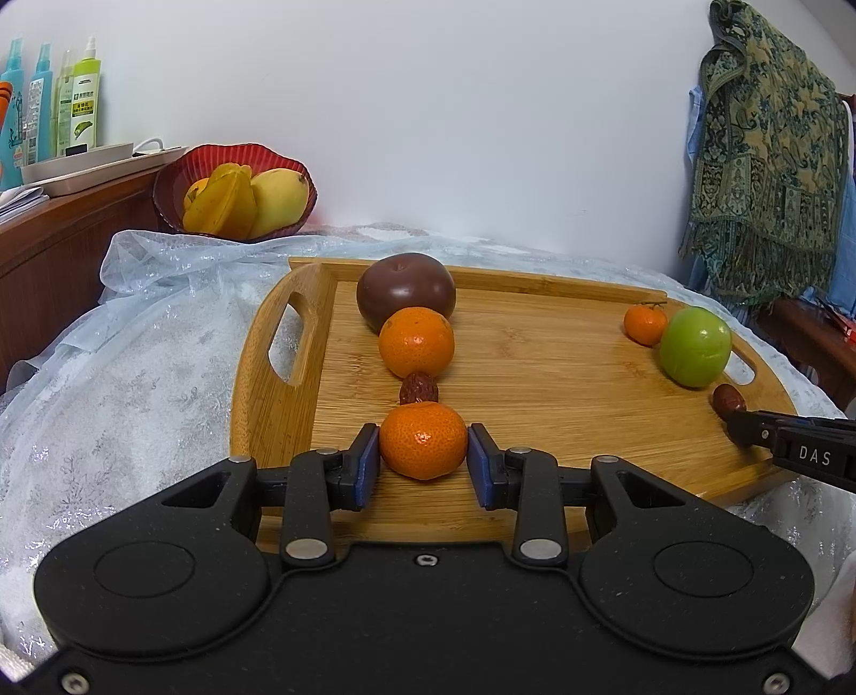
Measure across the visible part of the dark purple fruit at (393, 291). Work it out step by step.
Physical size ≈ 6.5 cm
Edges: (357, 299), (453, 280)
Size in the image = sqrt((453 - 357)^2 + (299 - 280)^2) = 98 px
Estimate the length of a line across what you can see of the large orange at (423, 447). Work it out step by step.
Physical size ≈ 3.0 cm
Edges: (423, 401), (423, 479)
Size in the image = 479 - 401 = 78 px
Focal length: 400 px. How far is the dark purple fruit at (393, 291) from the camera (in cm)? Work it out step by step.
Distance = focal length * physical size / size in the image = 400 * 6.5 / 98 = 26.5 cm
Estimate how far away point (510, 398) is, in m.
0.226
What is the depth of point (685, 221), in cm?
70.0
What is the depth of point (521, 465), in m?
0.103
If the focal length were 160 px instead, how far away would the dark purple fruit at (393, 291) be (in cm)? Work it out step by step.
Distance = focal length * physical size / size in the image = 160 * 6.5 / 98 = 10.6 cm
